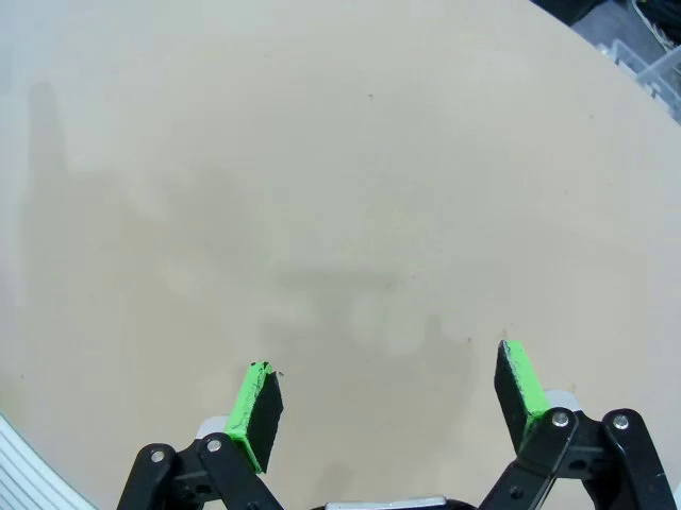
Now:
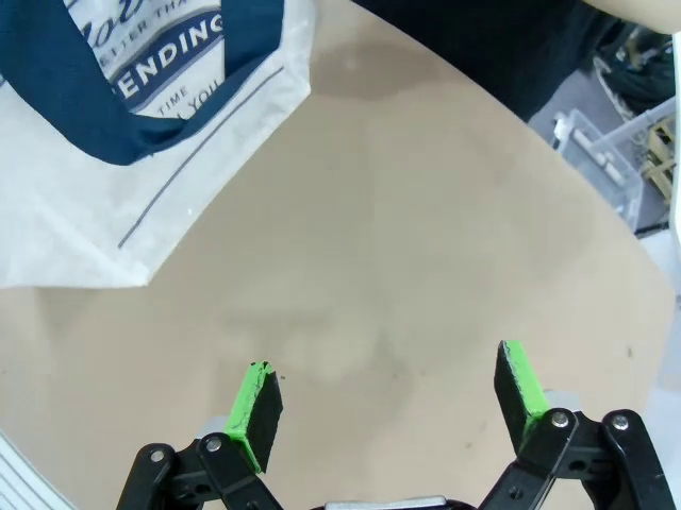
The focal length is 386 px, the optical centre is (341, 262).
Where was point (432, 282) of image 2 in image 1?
[505, 222]
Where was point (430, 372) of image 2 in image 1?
[510, 333]
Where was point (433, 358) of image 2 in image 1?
[513, 316]
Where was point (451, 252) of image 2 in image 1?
[523, 185]
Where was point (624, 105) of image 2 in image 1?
[663, 35]
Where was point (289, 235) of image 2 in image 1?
[328, 179]
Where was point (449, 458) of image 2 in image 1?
hidden
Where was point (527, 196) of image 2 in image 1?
[598, 118]
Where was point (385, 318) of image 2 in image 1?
[453, 270]
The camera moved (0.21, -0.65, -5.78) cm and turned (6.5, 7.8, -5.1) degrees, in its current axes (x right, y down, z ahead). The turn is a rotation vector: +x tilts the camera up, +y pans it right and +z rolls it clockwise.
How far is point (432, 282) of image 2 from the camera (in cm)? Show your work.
Same point in image 1: (505, 222)
Lens distortion: too large to triangulate
Depth ≈ 33.3 cm
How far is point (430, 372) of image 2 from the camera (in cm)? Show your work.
Same point in image 1: (510, 333)
Lens distortion: too large to triangulate
Depth ≈ 31.5 cm
